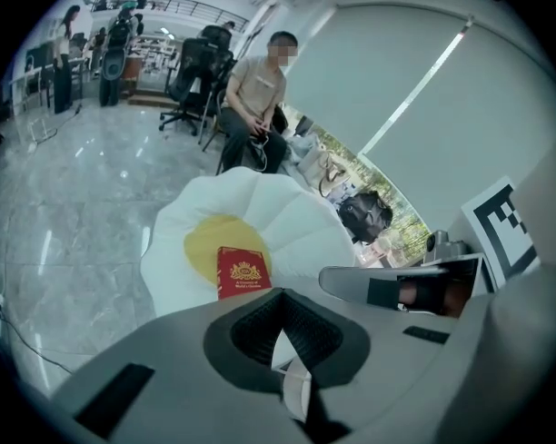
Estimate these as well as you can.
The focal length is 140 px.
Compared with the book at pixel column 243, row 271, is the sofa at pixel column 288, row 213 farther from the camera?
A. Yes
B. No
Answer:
A
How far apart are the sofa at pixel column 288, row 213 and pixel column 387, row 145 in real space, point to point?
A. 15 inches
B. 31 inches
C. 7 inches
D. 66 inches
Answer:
B
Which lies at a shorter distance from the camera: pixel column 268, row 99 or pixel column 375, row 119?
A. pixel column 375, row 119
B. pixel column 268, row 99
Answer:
A
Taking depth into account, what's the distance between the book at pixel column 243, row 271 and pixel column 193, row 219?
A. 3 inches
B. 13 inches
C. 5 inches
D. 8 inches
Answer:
B
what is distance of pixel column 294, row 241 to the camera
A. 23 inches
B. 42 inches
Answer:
A
